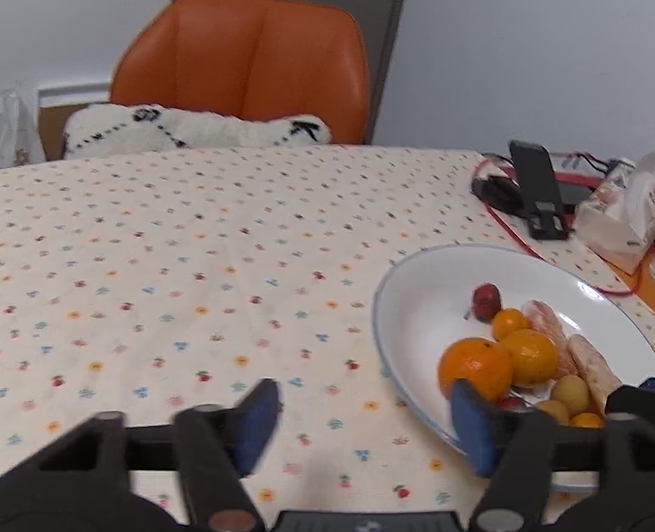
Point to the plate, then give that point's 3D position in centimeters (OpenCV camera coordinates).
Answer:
(414, 287), at (5.7, 1.4, 29.8)

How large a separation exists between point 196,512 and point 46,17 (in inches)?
68.92

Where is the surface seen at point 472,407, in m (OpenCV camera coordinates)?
(0.038, 0.037, 0.112)

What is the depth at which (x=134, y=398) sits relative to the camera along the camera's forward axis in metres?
0.23

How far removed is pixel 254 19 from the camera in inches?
29.88

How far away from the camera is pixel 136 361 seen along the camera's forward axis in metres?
0.25

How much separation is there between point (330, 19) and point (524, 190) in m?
0.50

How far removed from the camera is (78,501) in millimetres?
59

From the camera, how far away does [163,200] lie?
399 mm

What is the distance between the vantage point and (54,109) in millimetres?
1340

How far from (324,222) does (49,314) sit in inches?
9.49

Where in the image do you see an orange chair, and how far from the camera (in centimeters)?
(248,61), 78.0 centimeters

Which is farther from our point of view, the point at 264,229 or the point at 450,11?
the point at 450,11

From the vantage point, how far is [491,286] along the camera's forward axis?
0.31 m

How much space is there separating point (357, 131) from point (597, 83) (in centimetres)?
65.0

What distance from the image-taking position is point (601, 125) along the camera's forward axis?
901 mm

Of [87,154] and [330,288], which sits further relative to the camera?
[87,154]

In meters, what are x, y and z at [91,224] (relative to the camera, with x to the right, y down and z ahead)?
(-0.202, -0.036, 0.352)
